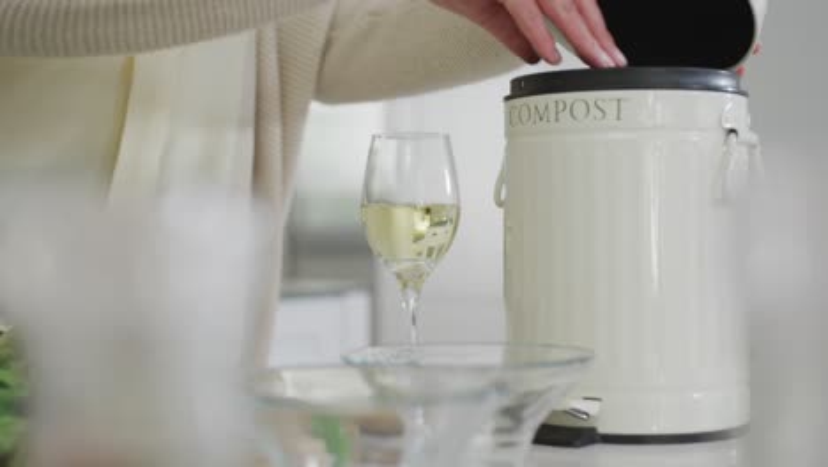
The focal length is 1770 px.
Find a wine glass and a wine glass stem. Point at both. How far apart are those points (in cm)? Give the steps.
Wine glass: at (411, 207), depth ~ 140.7 cm
Wine glass stem: at (411, 308), depth ~ 135.4 cm
Offset in the image plane ~ 7.8 cm
Depth offset = 140.7 - 135.4 = 5.3 cm
Distance = sqrt(offset in the image plane**2 + depth offset**2) = sqrt(7.8**2 + 5.3**2) = 9.4 cm
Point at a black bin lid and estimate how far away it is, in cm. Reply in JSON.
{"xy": [627, 80], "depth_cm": 125.8}
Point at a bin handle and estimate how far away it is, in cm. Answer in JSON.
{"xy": [733, 160], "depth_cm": 127.5}
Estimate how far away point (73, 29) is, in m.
1.172
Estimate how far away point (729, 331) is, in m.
1.281
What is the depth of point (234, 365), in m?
0.828
